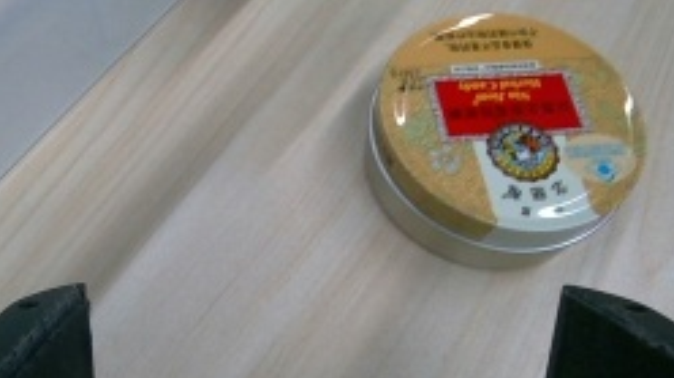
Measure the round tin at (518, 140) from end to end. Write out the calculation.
Real span ≈ 6.9 cm
Opposite edges: (370, 140), (642, 140)
Span in the image = 642 - 370 = 272 px
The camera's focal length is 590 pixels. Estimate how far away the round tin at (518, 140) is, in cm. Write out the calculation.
Depth = focal length * real span / span in the image = 590 * 6.9 / 272 = 15.0 cm
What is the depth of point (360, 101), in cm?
18.1
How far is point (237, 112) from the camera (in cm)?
17.7
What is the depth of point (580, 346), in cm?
8.7
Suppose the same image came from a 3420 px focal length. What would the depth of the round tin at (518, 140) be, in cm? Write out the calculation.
Depth = focal length * real span / span in the image = 3420 * 6.9 / 272 = 86.8 cm
